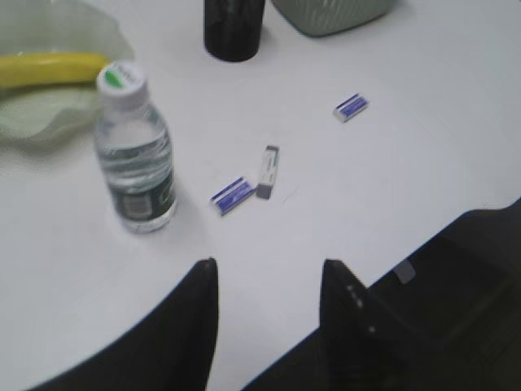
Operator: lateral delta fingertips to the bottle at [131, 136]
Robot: Left 9.7cm
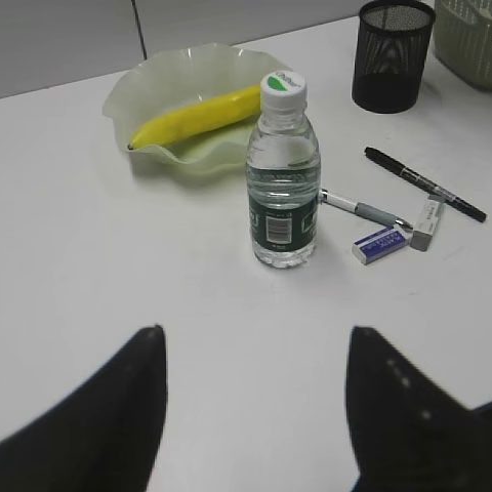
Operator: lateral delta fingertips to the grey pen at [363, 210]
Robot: Right 10.8cm
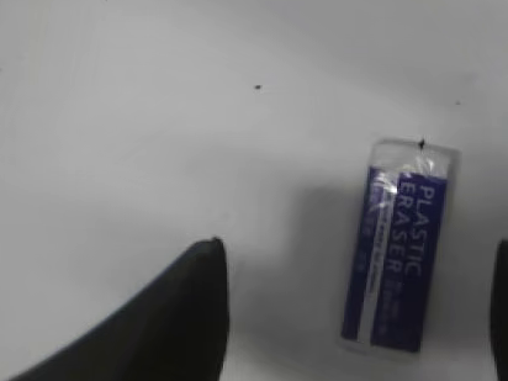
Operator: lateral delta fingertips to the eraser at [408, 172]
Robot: Right 1.3cm
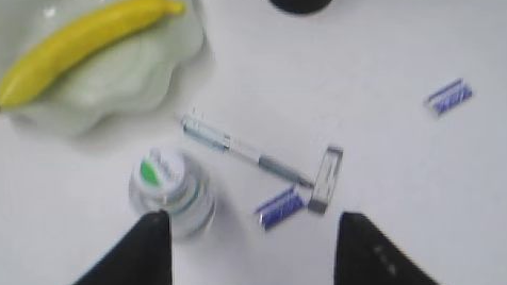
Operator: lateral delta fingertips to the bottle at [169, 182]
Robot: Left 4.6cm
